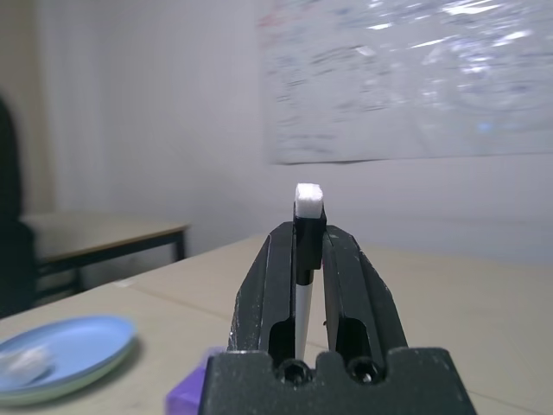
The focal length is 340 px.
- Tell me the distance from the camera to the point at (379,173).
- From the viewpoint of this photo, the point at (379,173) is 1.39 metres away.
- Tell me the distance from the camera to the point at (327,86).
- From the viewpoint of this photo, the point at (327,86) is 1.46 metres away.
- Tell me the distance from the camera to the point at (79,181).
- From the viewpoint of this photo, the point at (79,181) is 2.80 metres away.
- Tell me the distance from the camera to the point at (517,237).
- From the viewpoint of this photo, the point at (517,237) is 1.16 metres away.
- Tell me the distance from the camera to the point at (67,287).
- From the viewpoint of this photo, the point at (67,287) is 1.39 metres away.
- Tell me the distance from the camera to the point at (511,221).
- From the viewpoint of this photo, the point at (511,221) is 1.16 metres away.
